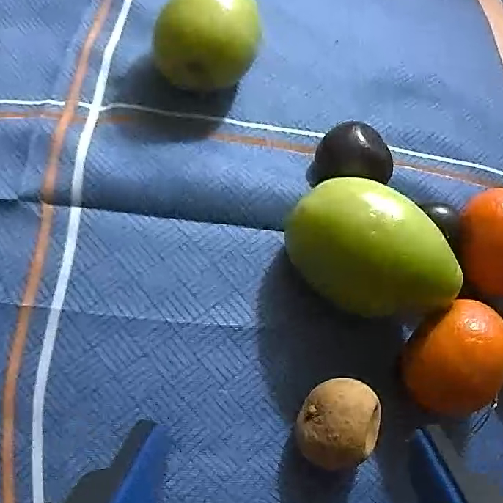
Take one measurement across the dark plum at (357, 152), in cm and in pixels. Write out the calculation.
Actual span ≈ 2.6 cm
Edges: (314, 154), (390, 151)
Span in pixels = √((390 - 314)² + (154 - 151)²) = 76 px
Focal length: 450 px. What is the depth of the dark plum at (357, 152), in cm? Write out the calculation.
Distance = focal length · actual span / span in pixels = 450 · 2.6 / 76 = 15.4 cm
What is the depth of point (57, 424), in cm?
11.5
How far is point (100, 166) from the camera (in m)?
0.135
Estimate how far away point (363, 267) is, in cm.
11.9
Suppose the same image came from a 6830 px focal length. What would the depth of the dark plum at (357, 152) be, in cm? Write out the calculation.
Distance = focal length · actual span / span in pixels = 6830 · 2.6 / 76 = 233.7 cm
